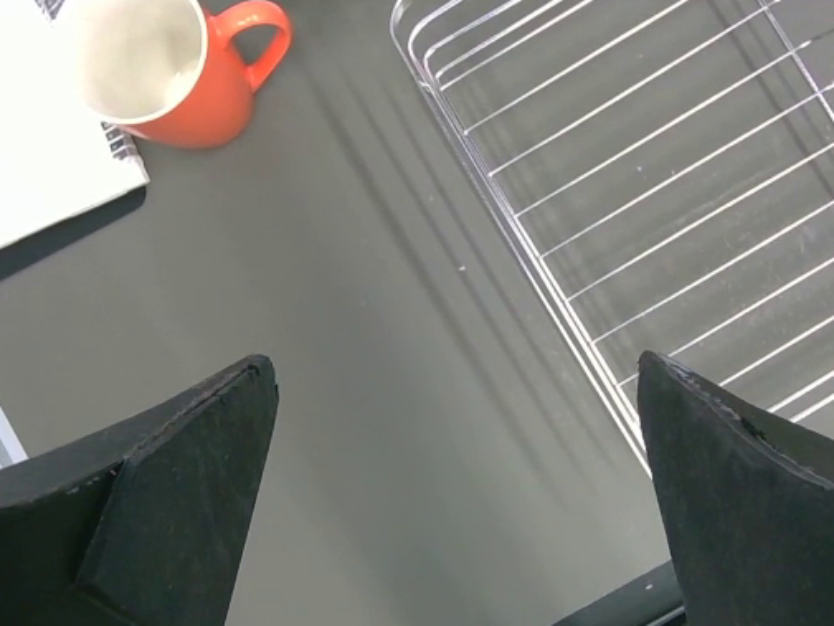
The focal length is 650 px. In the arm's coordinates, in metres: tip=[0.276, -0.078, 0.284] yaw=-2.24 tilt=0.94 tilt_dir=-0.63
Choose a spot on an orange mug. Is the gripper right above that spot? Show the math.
Orange mug: pixel (156, 66)
Spot straight below the gripper: (482, 345)
Error right in the image ~ -0.202 m
Error up in the image ~ 0.176 m
Image right, in the arm's axes = (cos(yaw), sin(yaw)) = (cos(-2.24), sin(-2.24)) = (-0.620, -0.784)
Image up, in the arm's axes = (-sin(yaw), cos(yaw)) = (0.784, -0.620)
Move = error right * image right + error up * image up = -0.202 * (-0.620, -0.784) + 0.176 * (0.784, -0.620) = (0.263, 0.049) m
New position = tip + move = (0.276, -0.078) + (0.263, 0.049) = (0.539, -0.029) m
Length of the move = sqrt(0.263**2 + 0.049**2) = 0.268 m
Lined up (within 0.02 m)? 0.268 >= 0.02, so no
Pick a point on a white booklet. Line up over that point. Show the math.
White booklet: pixel (14, 157)
Spot straight below the gripper: (482, 345)
Error right in the image ~ -0.309 m
Error up in the image ~ 0.126 m
Image right, in the arm's axes = (cos(yaw), sin(yaw)) = (cos(-2.24), sin(-2.24)) = (-0.620, -0.784)
Image up, in the arm's axes = (-sin(yaw), cos(yaw)) = (0.784, -0.620)
Move = error right * image right + error up * image up = -0.309 * (-0.620, -0.784) + 0.126 * (0.784, -0.620) = (0.290, 0.164) m
New position = tip + move = (0.276, -0.078) + (0.290, 0.164) = (0.566, 0.086) m
Length of the move = sqrt(0.290**2 + 0.164**2) = 0.333 m
Already lined up (within 0.02 m)? 0.333 >= 0.02, so no
